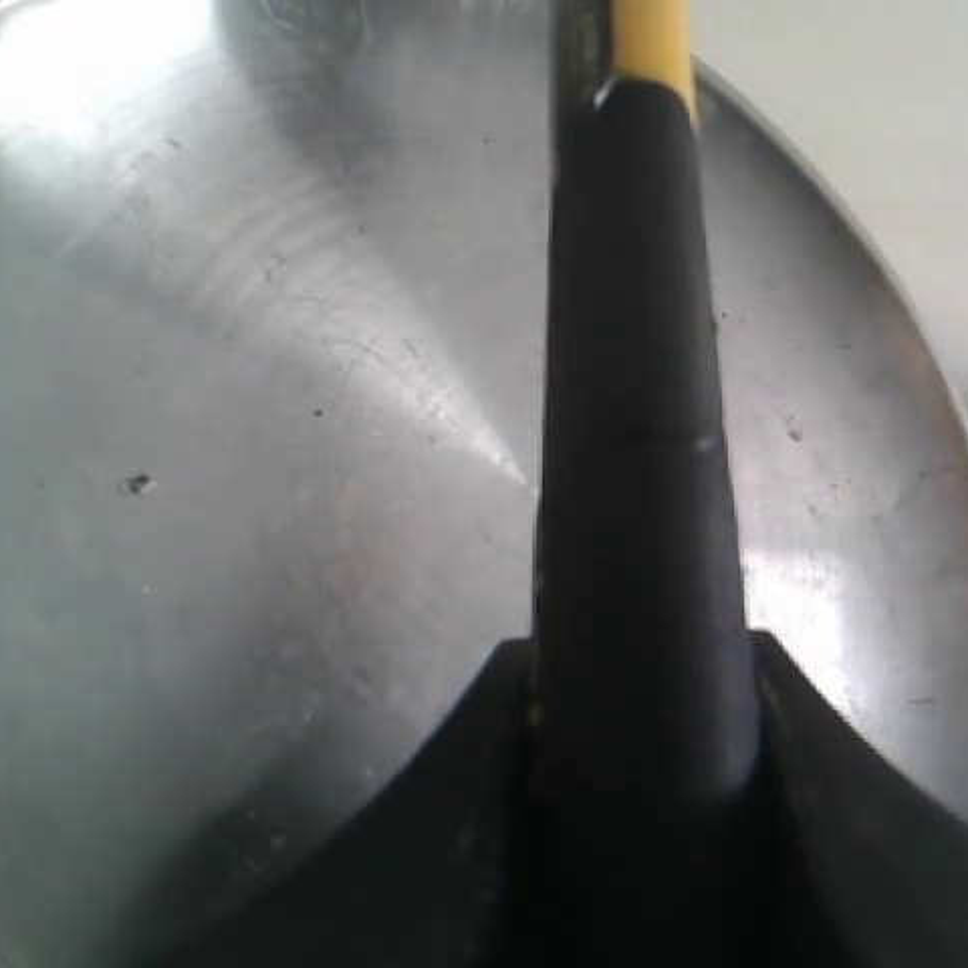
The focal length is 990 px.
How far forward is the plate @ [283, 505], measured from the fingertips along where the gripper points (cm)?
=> Approx. 2.9 centimeters.
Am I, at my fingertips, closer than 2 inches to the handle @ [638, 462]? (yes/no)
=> yes
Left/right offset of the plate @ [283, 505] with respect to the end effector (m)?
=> That's 0.050 meters to the left.
